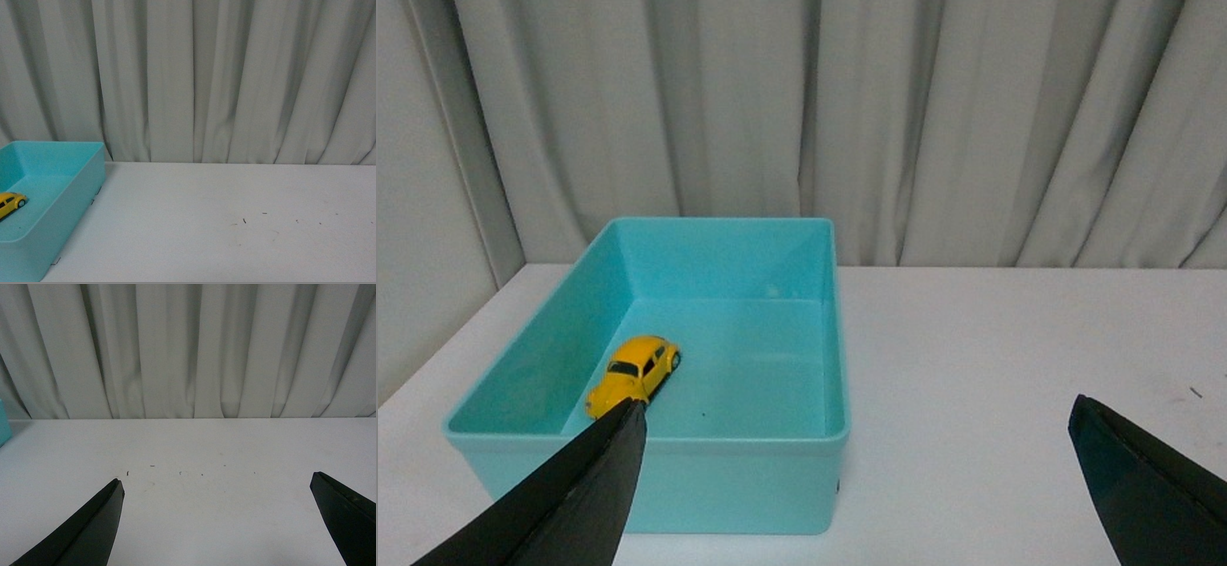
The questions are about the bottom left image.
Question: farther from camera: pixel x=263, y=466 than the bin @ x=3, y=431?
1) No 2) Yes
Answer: 1

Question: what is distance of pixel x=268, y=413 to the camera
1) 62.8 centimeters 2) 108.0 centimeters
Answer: 1

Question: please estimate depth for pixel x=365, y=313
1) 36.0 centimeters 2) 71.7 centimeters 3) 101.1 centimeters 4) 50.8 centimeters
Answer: 4

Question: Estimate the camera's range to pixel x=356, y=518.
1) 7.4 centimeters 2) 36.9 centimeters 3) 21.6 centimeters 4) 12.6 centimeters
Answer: 1

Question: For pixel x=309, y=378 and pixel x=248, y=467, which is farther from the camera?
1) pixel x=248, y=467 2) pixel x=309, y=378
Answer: 2

